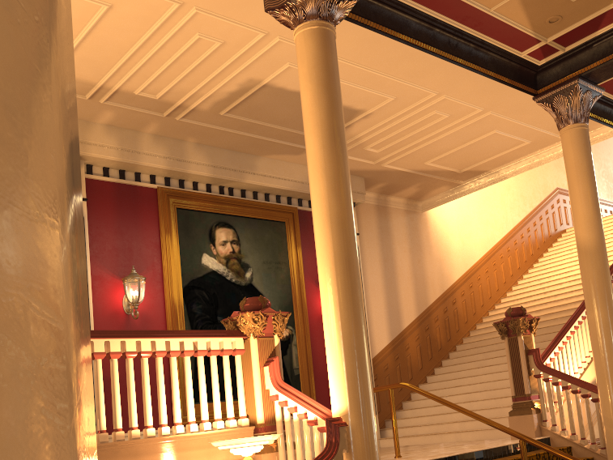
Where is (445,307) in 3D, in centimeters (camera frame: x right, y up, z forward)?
(289, -157, 1426)

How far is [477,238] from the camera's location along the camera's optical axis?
613 inches

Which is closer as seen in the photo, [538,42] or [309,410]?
[309,410]

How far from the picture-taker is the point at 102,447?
5.39 meters

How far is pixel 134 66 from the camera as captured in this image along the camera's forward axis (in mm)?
8563

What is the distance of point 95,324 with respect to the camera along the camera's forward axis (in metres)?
9.44

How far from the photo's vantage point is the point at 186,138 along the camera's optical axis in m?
10.6

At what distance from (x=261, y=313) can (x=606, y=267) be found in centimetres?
453

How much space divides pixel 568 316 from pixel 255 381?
8082mm

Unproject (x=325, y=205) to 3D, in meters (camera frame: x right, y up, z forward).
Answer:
(0.16, 0.20, 5.83)

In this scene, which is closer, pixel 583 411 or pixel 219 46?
pixel 219 46

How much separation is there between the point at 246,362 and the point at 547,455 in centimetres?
407

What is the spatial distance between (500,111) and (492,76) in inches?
81.1

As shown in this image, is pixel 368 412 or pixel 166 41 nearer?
pixel 368 412

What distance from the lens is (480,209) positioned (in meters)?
15.9

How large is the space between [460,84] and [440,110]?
2.52 feet

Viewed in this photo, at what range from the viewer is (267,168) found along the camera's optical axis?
1148 centimetres

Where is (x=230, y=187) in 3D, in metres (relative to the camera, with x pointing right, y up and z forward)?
(-1.18, 0.65, 11.42)

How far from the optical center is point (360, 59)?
8.83m

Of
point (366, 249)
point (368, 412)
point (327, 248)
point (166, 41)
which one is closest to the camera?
point (368, 412)

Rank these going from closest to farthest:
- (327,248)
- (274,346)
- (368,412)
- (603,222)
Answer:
(368,412) → (327,248) → (274,346) → (603,222)

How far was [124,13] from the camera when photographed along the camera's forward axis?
760cm

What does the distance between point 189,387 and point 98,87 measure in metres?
4.41
